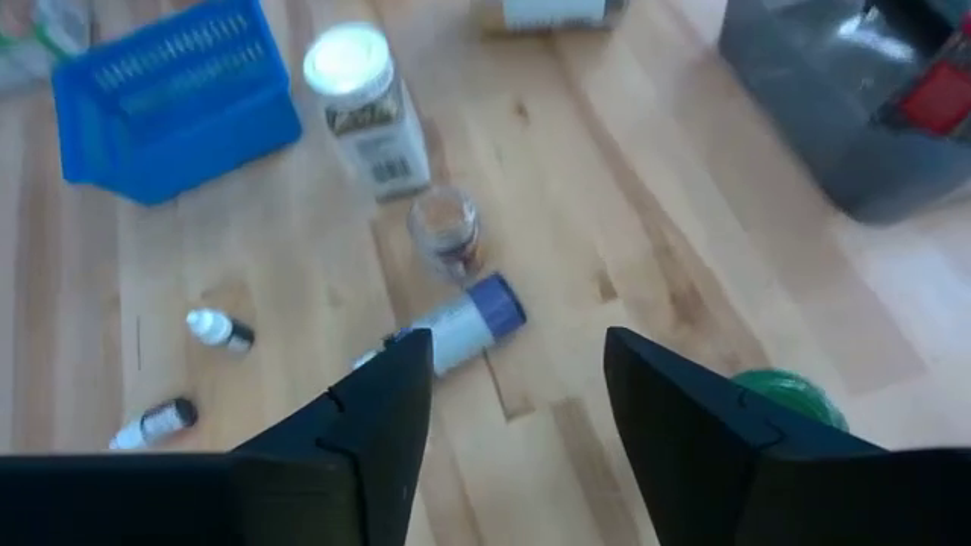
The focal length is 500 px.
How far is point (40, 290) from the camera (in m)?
0.346
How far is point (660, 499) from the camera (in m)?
0.082
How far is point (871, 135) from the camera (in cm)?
25.0
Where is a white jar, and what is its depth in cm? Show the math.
Pixel: (349, 62)
Edge pixels: (330, 127), (407, 95)
Apparent size = sqrt((407 - 330)^2 + (127 - 95)^2) = 83 px
Real size ≈ 4.5 cm
Distance = focal length * real size / apparent size = 500 * 4.5 / 83 = 27.1 cm
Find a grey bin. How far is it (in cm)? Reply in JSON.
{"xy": [835, 35], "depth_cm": 34.7}
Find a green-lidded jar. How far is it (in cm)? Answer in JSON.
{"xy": [780, 385], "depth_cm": 16.5}
